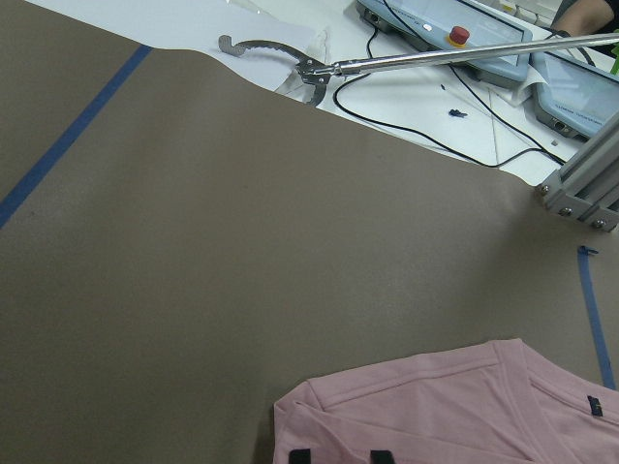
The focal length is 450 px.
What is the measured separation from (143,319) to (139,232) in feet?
0.190

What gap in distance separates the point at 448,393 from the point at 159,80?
0.311m

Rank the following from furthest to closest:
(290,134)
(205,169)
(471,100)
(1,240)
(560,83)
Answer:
(560,83) → (471,100) → (290,134) → (205,169) → (1,240)

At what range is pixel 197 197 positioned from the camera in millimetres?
302

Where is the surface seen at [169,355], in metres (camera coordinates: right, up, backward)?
(-0.074, -0.064, -0.236)

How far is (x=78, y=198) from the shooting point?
0.277 meters

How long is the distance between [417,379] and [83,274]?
0.654ft

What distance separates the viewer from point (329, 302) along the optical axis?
0.925 ft

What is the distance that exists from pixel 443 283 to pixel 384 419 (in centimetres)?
11.1

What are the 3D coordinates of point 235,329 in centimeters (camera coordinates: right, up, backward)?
(-4.2, -5.5, -25.4)

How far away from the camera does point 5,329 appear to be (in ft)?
0.725

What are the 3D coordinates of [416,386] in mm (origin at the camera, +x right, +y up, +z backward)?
(62, -91, -262)

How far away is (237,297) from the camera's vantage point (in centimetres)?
26.6

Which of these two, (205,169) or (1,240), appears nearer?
(1,240)

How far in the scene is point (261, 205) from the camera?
313 millimetres

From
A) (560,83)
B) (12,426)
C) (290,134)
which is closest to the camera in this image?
(12,426)

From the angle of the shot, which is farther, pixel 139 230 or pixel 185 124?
pixel 185 124

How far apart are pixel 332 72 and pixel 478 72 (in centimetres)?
28.3

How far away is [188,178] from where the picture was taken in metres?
0.309

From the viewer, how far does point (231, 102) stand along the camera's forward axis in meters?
0.368

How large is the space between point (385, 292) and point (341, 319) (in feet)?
0.130

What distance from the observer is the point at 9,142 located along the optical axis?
286mm

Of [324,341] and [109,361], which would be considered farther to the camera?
[324,341]
